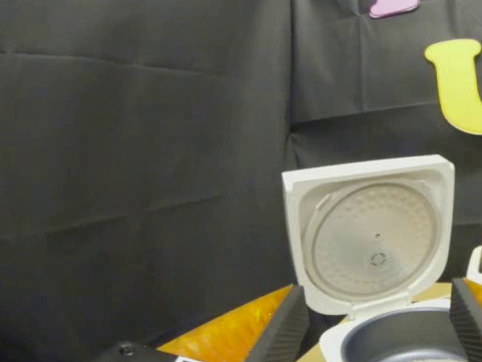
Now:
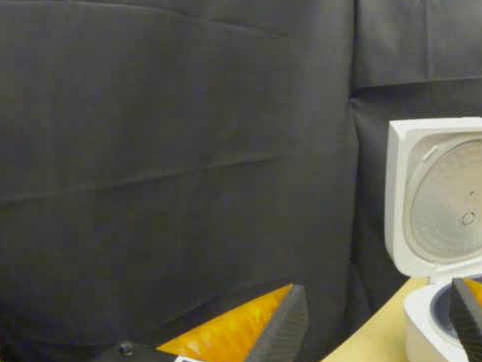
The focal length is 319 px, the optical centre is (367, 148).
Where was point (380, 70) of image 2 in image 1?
[316, 103]
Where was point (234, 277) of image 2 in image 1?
[187, 311]
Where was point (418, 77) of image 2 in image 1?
[353, 107]
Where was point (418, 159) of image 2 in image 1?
[312, 209]
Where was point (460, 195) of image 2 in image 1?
[365, 238]
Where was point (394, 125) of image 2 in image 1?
[285, 177]
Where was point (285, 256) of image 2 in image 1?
[234, 290]
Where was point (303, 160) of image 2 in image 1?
[243, 197]
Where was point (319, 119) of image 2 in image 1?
[257, 155]
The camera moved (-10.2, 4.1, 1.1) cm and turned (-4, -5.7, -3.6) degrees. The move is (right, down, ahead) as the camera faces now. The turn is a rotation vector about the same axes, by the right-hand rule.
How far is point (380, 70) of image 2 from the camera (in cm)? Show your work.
In image 1: (316, 103)
Lens distortion: too large to triangulate
Depth ≈ 112.3 cm
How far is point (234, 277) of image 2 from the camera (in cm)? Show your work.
In image 1: (187, 311)
Lens distortion: too large to triangulate
Depth ≈ 75.3 cm
